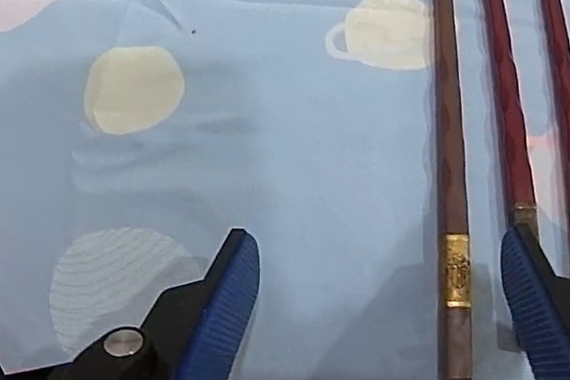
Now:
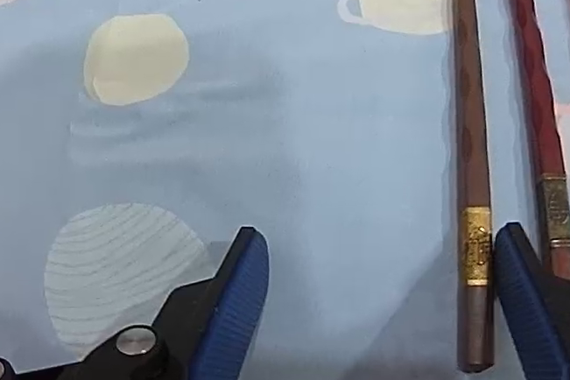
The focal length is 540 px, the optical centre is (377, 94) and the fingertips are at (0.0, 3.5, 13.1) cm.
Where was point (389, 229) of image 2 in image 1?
[371, 256]
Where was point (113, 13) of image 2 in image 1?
[112, 44]
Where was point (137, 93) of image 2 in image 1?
[135, 123]
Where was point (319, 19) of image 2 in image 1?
[307, 54]
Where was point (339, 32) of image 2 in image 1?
[326, 67]
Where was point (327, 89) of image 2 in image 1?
[315, 122]
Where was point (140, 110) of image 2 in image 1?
[139, 140]
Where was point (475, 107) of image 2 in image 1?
[453, 139]
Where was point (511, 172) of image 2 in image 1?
[486, 201]
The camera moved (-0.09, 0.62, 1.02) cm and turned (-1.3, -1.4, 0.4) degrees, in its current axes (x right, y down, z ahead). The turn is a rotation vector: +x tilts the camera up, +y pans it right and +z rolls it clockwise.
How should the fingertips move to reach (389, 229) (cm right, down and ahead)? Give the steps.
Match in image 1: (371, 256)
Lens distortion: too large to triangulate
Depth by eye ≈ 12.8 cm
Right of the camera = (x - centre x) * depth / focal length = (389 - 377) * 12.8 / 540 = 0.3 cm
Down from the camera = (y - centre y) * depth / focal length = (229 - 94) * 12.8 / 540 = 3.2 cm
From the fingertips = (right, down, depth) - fingertips = (0.3, 3.2, 12.8) - (0.0, 3.5, 13.1) = (0.3, -0.3, -0.3) cm
Between the fingers? yes
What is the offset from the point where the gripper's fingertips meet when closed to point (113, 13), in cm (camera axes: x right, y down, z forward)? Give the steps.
Match in image 1: (112, 44)
Lens distortion: too large to triangulate
Depth by eye ≈ 16.1 cm
Right of the camera ≈ -8.7 cm
Down from the camera ≈ -2.7 cm
From the fingertips = (right, down, depth) - fingertips = (-8.7, -2.7, 16.1) - (0.0, 3.5, 13.1) = (-8.7, -6.2, 3.0) cm
Between the fingers? no
